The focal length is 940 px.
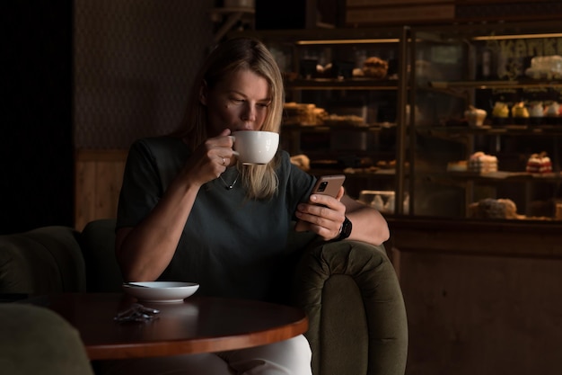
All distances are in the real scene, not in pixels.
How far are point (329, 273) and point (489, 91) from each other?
8.66 feet

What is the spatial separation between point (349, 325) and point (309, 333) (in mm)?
120

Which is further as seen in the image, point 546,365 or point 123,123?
point 123,123

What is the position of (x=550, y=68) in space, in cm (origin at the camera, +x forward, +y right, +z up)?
(488, 140, 62)

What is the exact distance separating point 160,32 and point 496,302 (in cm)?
396

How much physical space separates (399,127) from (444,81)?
1.17 ft

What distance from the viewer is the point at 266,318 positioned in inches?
76.6

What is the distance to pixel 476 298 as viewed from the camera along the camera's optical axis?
4883 millimetres

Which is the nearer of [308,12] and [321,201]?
[321,201]

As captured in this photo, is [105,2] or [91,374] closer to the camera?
[91,374]

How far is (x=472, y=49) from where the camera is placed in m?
5.06

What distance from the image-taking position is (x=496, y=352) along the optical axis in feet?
15.9

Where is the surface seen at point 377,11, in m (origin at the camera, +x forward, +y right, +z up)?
(5.77, 0.59, 1.08)

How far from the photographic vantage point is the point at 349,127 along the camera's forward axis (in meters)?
5.35

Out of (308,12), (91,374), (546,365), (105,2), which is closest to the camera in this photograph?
(91,374)

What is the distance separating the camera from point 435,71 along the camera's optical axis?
203 inches

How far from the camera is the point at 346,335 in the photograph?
8.97 ft

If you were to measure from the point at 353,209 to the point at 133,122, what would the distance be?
466 cm

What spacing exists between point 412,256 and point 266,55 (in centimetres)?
252

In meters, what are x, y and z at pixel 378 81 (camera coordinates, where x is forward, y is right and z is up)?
(5.20, 0.54, 0.59)

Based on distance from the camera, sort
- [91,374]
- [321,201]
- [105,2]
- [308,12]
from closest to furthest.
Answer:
1. [91,374]
2. [321,201]
3. [308,12]
4. [105,2]

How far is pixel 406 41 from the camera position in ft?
17.0

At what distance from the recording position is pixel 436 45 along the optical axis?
5148mm
